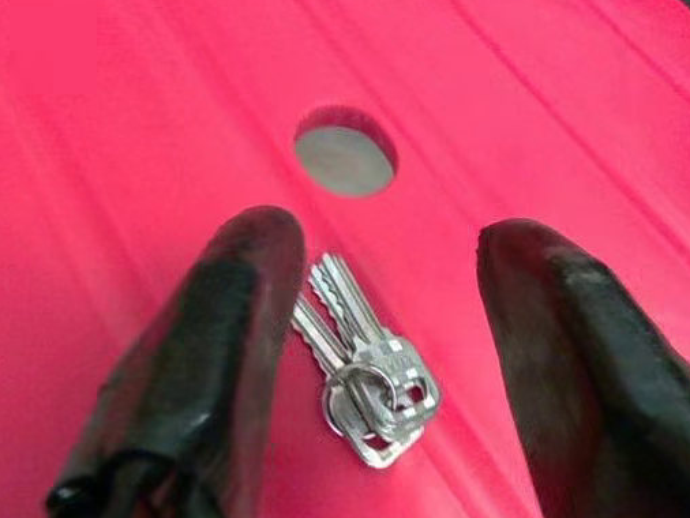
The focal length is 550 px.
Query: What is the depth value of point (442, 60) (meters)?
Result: Roughly 0.173 meters
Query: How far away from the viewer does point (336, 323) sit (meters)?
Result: Roughly 0.133 meters
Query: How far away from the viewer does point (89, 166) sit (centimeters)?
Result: Roughly 13.9 centimeters
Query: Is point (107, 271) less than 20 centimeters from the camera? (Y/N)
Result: Y
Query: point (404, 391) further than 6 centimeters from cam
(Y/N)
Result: Y
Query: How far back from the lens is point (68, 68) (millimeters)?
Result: Roughly 151 millimeters
